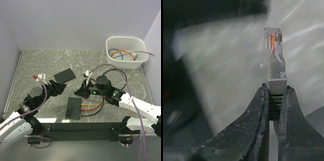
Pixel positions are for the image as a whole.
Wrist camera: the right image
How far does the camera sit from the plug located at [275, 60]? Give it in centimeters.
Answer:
14.1cm
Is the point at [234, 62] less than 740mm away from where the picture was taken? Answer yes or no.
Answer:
Yes
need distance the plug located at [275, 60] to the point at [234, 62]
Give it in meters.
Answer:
0.338m
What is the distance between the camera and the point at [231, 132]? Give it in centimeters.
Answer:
9.3cm
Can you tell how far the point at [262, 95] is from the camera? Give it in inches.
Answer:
5.2in
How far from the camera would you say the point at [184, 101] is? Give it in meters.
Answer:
0.494m
